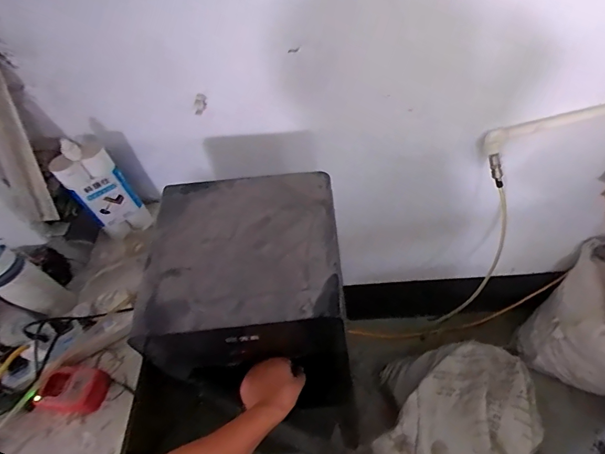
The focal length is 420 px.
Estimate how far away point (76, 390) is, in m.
0.71
